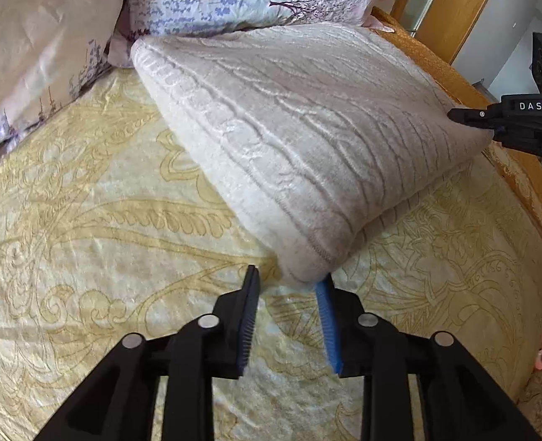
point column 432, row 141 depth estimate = 4.8in
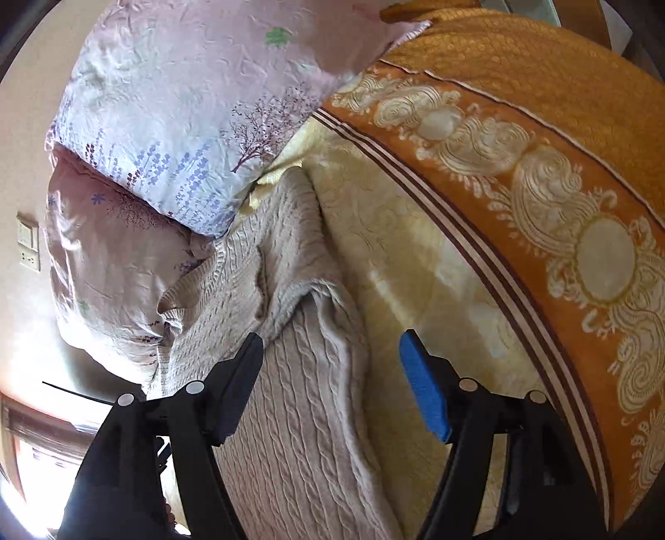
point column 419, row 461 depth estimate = 3.9in
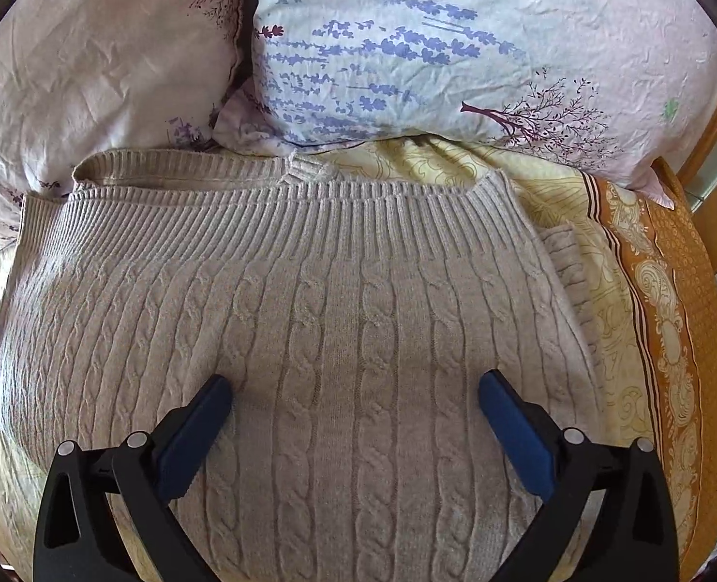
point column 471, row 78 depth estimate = 5.2in
